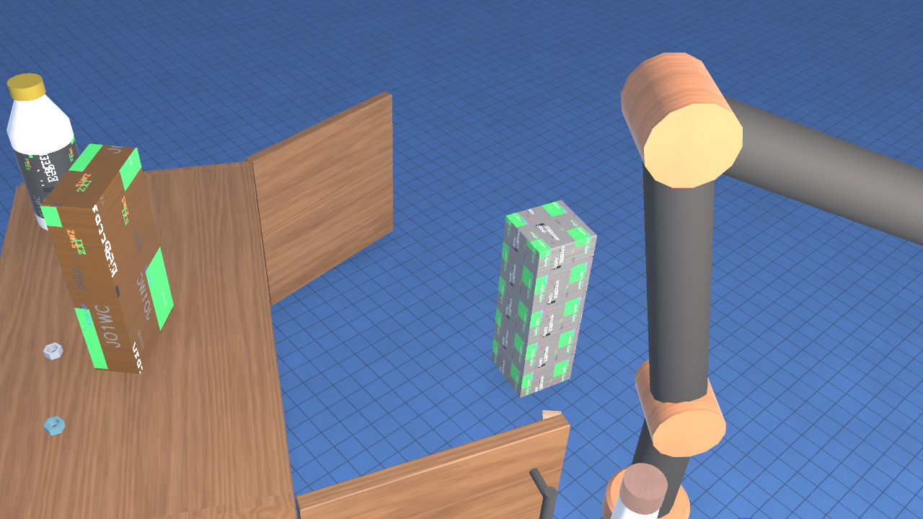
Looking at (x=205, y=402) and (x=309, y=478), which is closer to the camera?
(x=205, y=402)

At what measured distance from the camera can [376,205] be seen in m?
1.198

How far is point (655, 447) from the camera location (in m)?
0.800

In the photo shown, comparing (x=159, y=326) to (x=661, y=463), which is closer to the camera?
(x=159, y=326)

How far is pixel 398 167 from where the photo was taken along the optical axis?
54.86 inches

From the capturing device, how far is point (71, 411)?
0.689 m

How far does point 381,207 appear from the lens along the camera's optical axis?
1.210 meters

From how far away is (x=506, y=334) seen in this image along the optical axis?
3.310 feet

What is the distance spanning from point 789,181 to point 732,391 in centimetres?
52.5

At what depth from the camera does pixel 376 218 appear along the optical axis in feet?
3.981

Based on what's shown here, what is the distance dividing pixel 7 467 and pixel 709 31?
5.395ft

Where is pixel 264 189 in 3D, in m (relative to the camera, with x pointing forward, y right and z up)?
(1.013, -0.236, 0.083)

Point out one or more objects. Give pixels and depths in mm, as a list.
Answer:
- box (541, 295): 923 mm

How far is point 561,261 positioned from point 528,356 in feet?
0.450

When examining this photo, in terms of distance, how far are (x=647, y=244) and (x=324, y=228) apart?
1.898ft

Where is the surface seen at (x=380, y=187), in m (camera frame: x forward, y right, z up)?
(1.187, -0.114, 0.101)

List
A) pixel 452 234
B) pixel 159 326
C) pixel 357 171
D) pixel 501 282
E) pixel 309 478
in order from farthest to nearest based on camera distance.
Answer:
pixel 452 234 > pixel 357 171 > pixel 501 282 > pixel 309 478 > pixel 159 326

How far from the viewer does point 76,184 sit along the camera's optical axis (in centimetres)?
63.4
